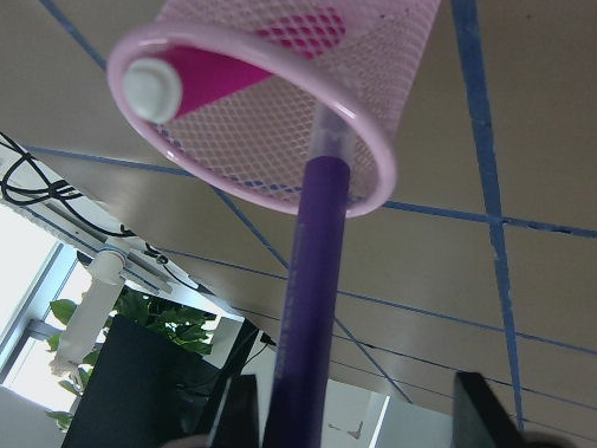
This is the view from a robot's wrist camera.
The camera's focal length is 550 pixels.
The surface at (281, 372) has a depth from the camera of 14.7 cm.
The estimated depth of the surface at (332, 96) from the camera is 12.8 cm.
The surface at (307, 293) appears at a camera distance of 15.2 cm.
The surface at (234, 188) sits 20.4 cm from the camera.
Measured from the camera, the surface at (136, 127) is 18.3 cm away.
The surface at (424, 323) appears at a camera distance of 62.9 cm.
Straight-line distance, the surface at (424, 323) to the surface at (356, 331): 17.8 cm.
